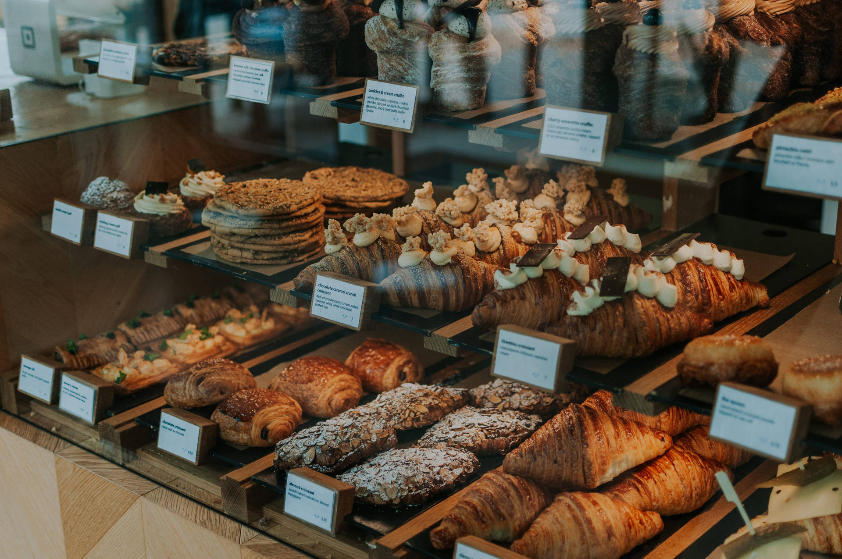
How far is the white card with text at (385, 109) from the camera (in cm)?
189.6
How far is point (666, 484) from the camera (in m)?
1.827
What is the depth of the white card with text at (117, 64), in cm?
250.0
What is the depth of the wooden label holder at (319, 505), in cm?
193.5
